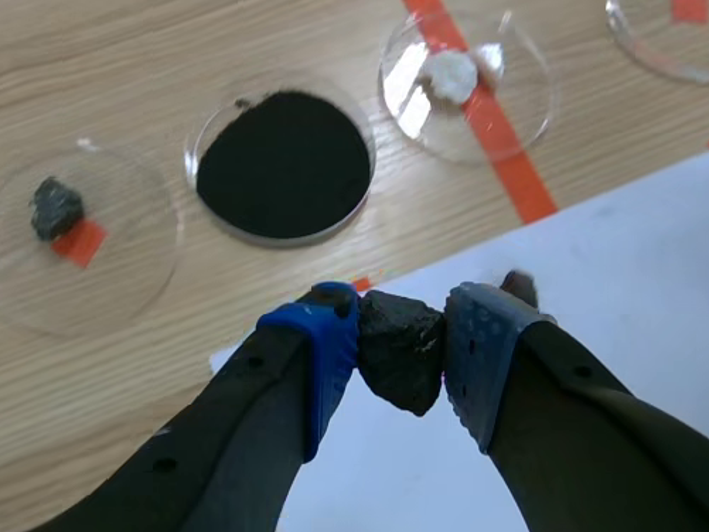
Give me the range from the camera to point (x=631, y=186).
approximately 11.4in
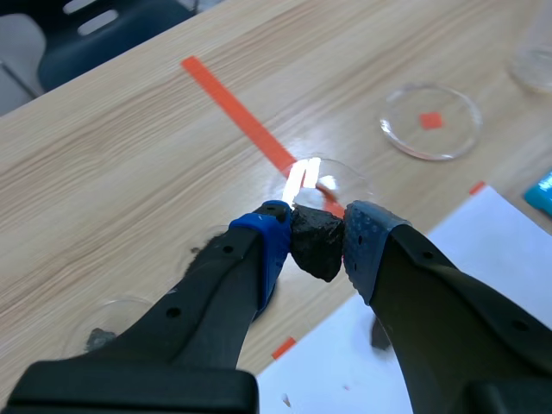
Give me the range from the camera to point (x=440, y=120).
approximately 13.3in
